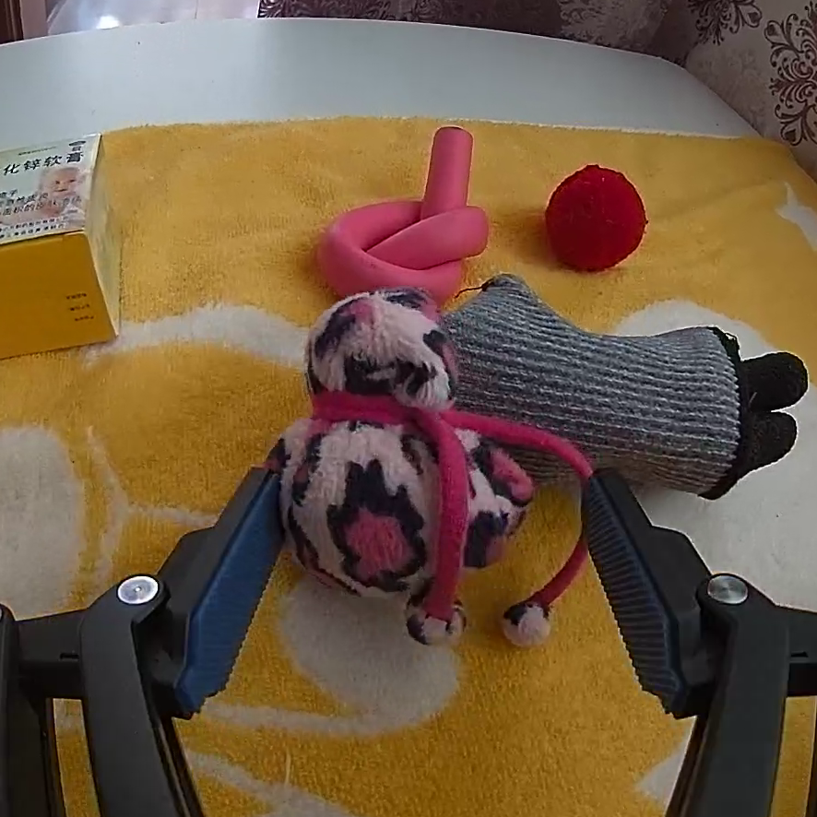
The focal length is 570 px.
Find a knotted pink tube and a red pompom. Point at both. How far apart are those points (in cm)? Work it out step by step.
Knotted pink tube: pixel (397, 243), depth ≈ 18.3 cm
Red pompom: pixel (597, 215), depth ≈ 20.6 cm
Offset in the image plane ≈ 7.5 cm
Depth offset = 20.6 - 18.3 = 2.3 cm
Total distance = sqrt(offset in the image plane^2 + depth offset^2) = sqrt(7.5^2 + 2.3^2) = 7.8 cm
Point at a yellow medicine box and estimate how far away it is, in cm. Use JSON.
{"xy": [34, 243], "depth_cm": 11.7}
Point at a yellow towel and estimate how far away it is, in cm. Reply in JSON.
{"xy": [403, 755], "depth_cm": 10.4}
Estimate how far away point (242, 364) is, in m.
0.16
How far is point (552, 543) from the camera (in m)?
0.15
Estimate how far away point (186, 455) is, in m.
0.14
